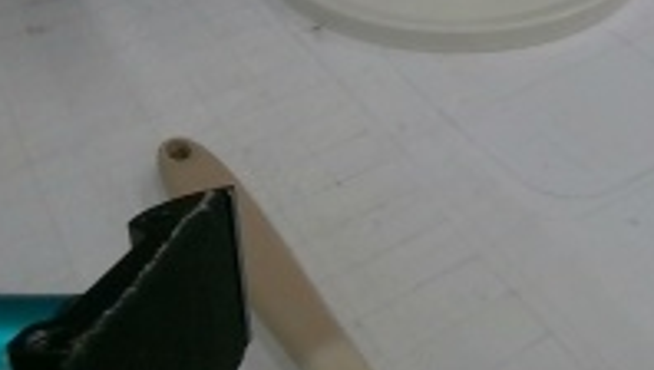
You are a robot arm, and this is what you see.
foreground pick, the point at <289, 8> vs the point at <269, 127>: The point at <269, 127>.
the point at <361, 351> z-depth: 22.5 centimetres.
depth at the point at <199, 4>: 38.0 centimetres.
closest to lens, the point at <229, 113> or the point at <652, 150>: The point at <652, 150>.
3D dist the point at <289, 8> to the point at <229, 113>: 8.2 centimetres.
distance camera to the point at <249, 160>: 29.3 centimetres.
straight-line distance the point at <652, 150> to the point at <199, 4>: 23.4 centimetres.
